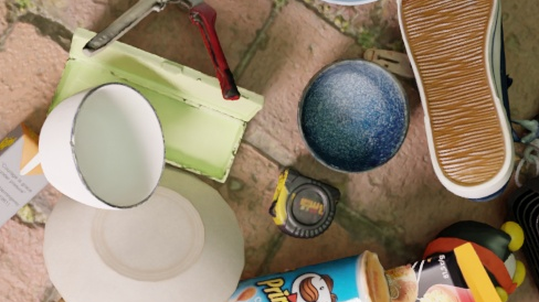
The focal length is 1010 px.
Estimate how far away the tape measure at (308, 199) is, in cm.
103.2
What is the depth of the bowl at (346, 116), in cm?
101.9
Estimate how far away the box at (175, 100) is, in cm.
97.7
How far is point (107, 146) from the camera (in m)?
0.89
